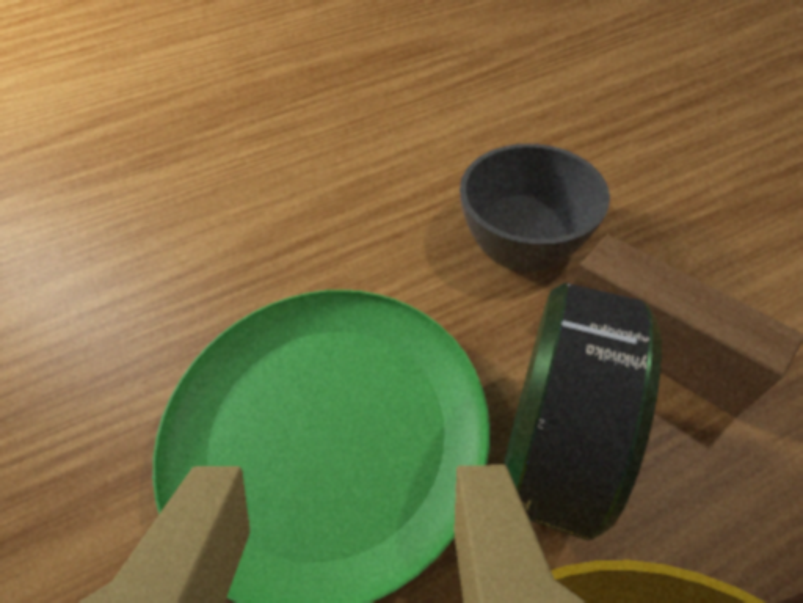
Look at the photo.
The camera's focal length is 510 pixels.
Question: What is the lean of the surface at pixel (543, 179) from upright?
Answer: 19°

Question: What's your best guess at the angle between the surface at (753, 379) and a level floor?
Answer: 90°

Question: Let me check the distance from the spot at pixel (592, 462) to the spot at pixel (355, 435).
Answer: 0.110m

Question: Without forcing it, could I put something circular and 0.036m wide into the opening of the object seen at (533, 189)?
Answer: yes

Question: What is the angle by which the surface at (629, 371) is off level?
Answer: 9°

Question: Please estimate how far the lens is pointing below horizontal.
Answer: 54°

